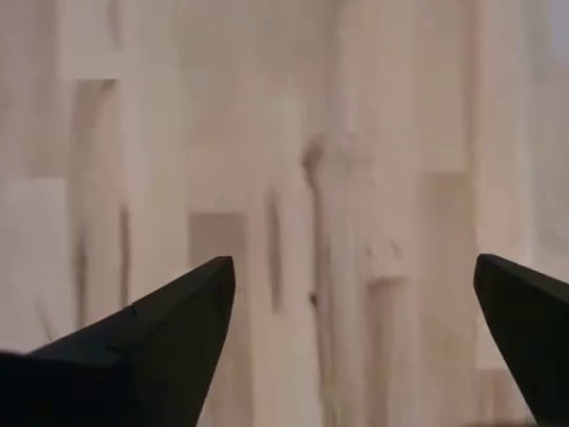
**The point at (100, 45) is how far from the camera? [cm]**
Estimated at 30 cm.

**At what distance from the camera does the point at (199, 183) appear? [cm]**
The point at (199, 183) sits about 30 cm away.

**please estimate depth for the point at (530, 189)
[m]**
The depth is 0.29 m.

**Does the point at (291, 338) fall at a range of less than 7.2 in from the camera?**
no

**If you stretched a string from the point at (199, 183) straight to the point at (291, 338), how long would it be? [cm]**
It comes to 14 cm.

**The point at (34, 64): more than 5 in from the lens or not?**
yes

